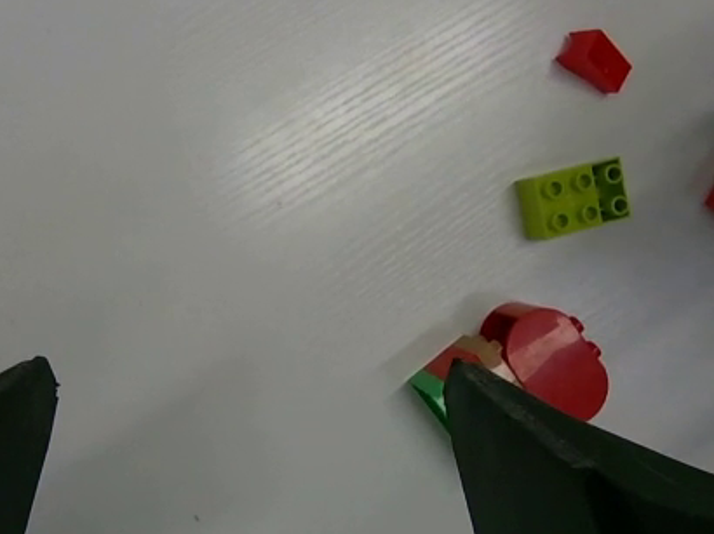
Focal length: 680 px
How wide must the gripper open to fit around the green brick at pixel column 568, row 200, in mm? about 31 millimetres
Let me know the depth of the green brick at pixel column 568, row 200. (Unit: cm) about 33.4 centimetres
